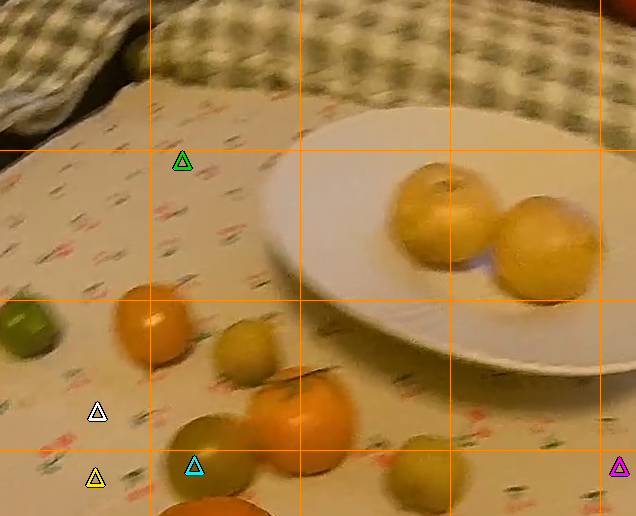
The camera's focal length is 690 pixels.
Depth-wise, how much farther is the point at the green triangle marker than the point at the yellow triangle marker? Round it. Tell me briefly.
About 19 cm further away.

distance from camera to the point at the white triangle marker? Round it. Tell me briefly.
It's about 26 cm away.

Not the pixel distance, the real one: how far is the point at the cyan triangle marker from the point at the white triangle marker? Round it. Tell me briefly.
Straight line: 6 cm.

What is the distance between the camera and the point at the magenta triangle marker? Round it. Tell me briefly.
The depth is 24 cm.

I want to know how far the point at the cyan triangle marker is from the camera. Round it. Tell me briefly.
It's about 22 cm away.

